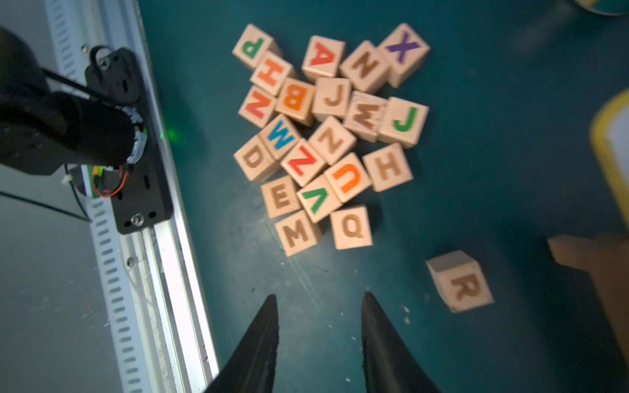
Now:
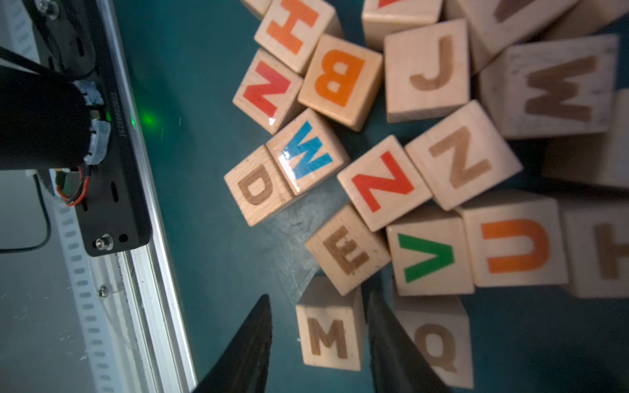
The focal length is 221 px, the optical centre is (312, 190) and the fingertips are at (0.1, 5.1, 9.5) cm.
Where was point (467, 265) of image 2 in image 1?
[334, 194]
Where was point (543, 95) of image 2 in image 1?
[362, 113]
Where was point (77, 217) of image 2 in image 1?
[112, 206]
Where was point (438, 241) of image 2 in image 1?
[318, 188]
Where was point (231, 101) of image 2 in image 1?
[237, 113]
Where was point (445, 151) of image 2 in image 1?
[324, 138]
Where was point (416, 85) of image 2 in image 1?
[326, 103]
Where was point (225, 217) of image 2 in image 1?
[228, 189]
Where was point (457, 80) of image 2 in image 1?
[343, 104]
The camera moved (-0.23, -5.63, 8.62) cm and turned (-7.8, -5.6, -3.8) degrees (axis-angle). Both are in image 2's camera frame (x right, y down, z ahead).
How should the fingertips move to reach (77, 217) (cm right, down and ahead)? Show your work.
Same point in image 1: (112, 206)
Lens distortion: small
With the camera's turn undone = (112, 206) rotated by (7.8, 5.6, 3.8) degrees = (148, 164)
Shift in x = 148 − 77 = 71 px
Pixels from centre = 148 − 312 = -164 px
Depth = (focal length × move right − pixels from centre × move ahead) / shift = (221 × (-0.23) − (-164) × 8.62) / 71 = (-50.83 − (-1413.68)) / 71 = 1362.85 / 71 = 19.2 cm
Right of the camera = (x − centre x) × depth / focal length = (77 − 312) × 19.2 / 221 = -20.4 cm
Down from the camera = (y − centre y) × depth / focal length = (217 − 190) × 19.2 / 221 = 2.3 cm
From the fingertips = (right, down, depth) − fingertips = (-20.4, 2.3, 19.2) − (0.1, 5.1, 9.5) = (-20.5, -2.8, 9.7) cm
Would closing now pinch that exact spot? no
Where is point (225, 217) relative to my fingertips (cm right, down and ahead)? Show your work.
Same point in image 1: (228, 189)
Lens distortion: small
With the camera's turn undone = (228, 189) rotated by (7.8, 5.6, 3.8) degrees = (252, 154)
Shift in y = 154 − 217 = -63 px
Pixels from centre = 154 − 190 = -36 px
Depth = (focal length × move down − pixels from centre × move ahead) / shift = (221 × (-5.63) − (-36) × 8.62) / (-63) = (-1244.23 − (-310.32)) / (-63) = -933.91 / (-63) = 14.8 cm
Right of the camera = (x − centre x) × depth / focal length = (225 − 312) × 14.8 / 221 = -5.8 cm
Down from the camera = (y − centre y) × depth / focal length = (217 − 190) × 14.8 / 221 = 1.8 cm
From the fingertips = (right, down, depth) − fingertips = (-5.8, 1.8, 14.8) − (0.1, 5.1, 9.5) = (-5.9, -3.3, 5.3) cm
Would closing now pinch that exact spot? no
